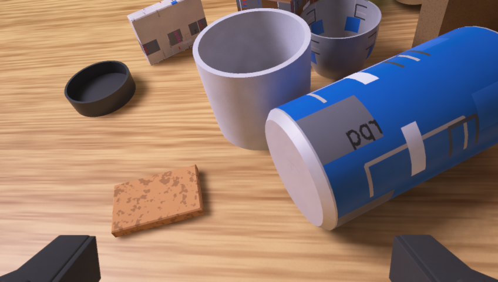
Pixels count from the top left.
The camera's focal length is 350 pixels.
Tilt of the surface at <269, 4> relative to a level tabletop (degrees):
90
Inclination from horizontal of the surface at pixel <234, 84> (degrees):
90
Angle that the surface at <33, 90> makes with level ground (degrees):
0
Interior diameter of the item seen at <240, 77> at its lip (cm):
6.3
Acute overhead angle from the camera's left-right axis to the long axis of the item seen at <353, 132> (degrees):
25
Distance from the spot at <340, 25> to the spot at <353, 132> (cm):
16.0
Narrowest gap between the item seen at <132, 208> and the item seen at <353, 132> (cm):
4.8
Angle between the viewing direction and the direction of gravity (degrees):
42
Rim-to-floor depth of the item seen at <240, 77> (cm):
5.6
